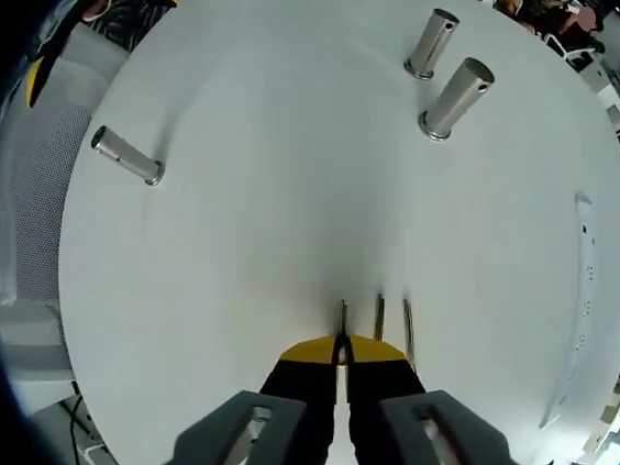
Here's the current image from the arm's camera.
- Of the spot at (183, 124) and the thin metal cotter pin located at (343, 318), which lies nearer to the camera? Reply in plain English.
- The thin metal cotter pin located at (343, 318), by the look of it.
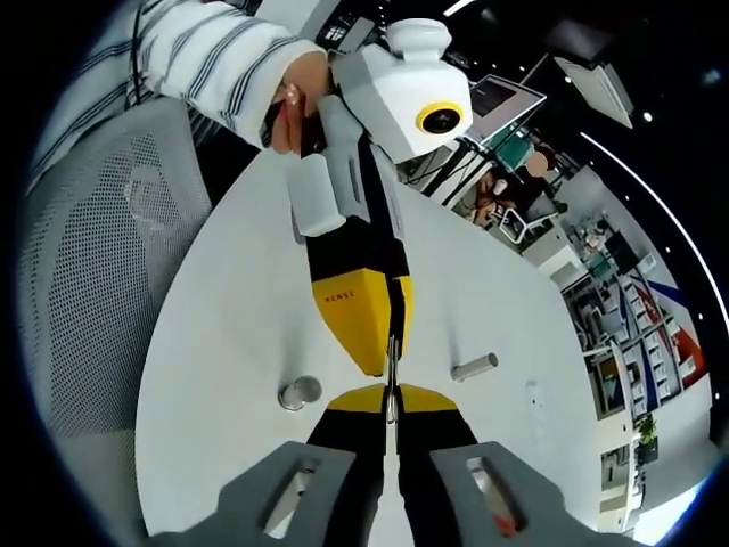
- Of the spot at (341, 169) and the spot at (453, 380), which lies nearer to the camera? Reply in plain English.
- The spot at (341, 169), by the look of it.
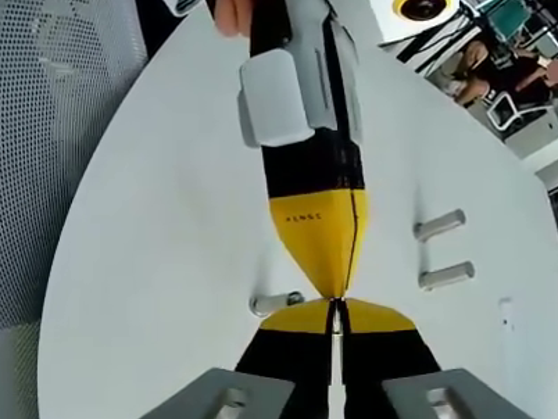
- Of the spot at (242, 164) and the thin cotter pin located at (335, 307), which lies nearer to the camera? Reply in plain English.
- The thin cotter pin located at (335, 307), by the look of it.
